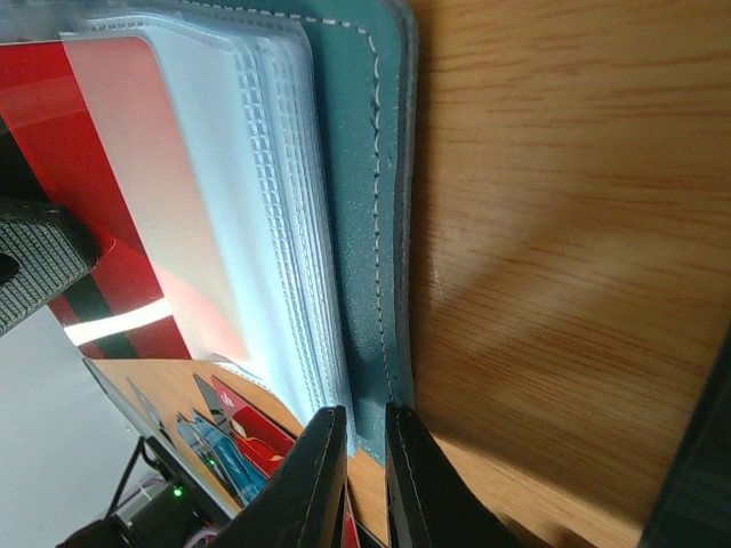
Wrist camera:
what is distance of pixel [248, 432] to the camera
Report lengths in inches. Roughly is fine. 8
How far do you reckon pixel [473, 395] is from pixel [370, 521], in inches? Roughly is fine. 4
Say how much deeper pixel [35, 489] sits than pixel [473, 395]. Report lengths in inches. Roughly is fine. 24
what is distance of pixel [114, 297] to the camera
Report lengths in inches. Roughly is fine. 5
